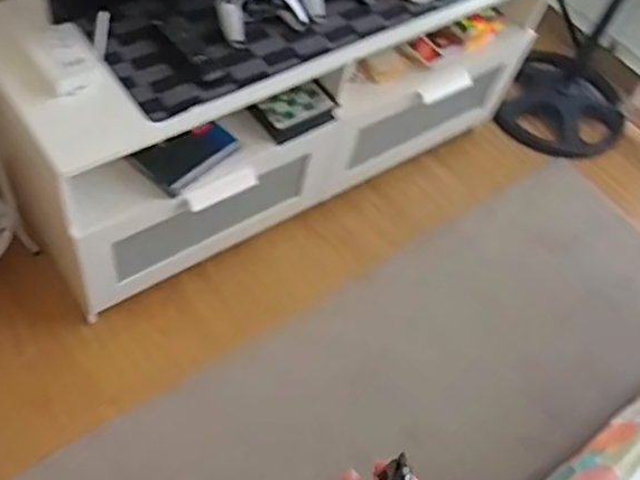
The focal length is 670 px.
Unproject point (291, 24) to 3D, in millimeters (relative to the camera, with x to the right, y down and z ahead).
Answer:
(-52, -382, 1203)

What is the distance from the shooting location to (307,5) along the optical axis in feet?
3.96

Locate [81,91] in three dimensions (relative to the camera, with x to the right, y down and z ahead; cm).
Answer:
(-38.2, -23.7, 104.9)

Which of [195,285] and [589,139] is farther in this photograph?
[589,139]

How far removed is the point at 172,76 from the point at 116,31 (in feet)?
0.42

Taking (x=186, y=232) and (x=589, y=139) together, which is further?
(x=589, y=139)

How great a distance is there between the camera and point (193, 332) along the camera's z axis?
4.680 ft

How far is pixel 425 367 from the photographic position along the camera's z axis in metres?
1.49

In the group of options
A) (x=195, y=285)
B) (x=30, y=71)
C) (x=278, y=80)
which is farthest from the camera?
(x=195, y=285)

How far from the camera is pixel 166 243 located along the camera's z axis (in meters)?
1.29

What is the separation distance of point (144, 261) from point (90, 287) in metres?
0.11

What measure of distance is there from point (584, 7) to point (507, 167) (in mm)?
421

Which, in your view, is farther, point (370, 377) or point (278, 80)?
point (370, 377)

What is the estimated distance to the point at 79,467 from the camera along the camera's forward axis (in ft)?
3.74

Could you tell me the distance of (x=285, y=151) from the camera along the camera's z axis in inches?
51.52

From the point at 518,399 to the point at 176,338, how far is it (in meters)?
0.73

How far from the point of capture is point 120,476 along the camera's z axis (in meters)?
1.16

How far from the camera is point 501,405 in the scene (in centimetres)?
144.0

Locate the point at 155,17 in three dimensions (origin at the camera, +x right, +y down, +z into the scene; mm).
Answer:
(-287, -385, 1154)

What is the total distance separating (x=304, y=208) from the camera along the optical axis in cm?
153.1

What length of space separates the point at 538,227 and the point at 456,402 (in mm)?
556

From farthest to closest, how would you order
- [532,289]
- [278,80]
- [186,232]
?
[532,289], [186,232], [278,80]

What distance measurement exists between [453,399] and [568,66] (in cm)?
98.0
